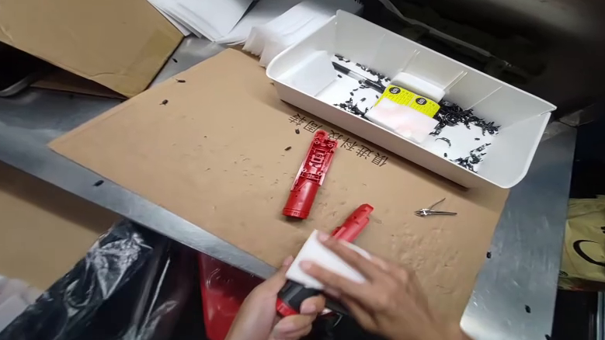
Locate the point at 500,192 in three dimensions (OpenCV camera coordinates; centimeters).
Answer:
(30.7, 4.8, 35.3)

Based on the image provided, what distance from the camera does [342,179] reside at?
352 mm

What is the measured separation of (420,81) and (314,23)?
0.655ft

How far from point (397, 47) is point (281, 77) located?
0.191m

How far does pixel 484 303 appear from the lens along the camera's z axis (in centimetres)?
29.8

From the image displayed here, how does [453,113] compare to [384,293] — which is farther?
[453,113]

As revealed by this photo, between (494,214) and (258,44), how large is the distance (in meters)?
0.488

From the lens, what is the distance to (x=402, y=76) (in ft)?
1.252

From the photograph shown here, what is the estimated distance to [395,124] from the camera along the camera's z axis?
0.351 m

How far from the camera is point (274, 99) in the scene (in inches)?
15.64

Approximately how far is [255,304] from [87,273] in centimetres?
25.6

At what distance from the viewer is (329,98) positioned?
0.395 meters

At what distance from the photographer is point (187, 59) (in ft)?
1.657

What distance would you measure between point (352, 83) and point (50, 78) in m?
0.426

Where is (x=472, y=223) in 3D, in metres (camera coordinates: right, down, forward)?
(0.242, 0.100, 0.334)

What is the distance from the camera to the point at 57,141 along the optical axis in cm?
35.8

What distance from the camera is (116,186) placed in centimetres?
34.7

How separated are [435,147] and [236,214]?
0.315 metres

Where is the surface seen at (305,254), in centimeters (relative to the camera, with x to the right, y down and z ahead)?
(0.6, 10.9, 26.3)
